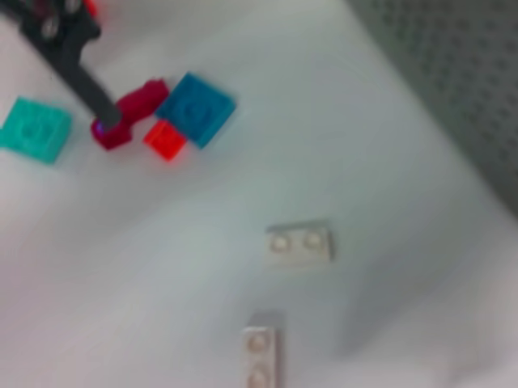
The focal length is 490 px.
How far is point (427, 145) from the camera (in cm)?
25.1
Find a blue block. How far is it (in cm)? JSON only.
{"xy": [197, 108], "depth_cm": 26.5}
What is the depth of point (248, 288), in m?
0.242
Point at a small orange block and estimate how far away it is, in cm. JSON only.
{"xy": [164, 139], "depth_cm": 26.1}
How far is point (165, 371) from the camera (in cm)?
23.5
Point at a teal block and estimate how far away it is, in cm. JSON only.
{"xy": [36, 128], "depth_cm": 27.3}
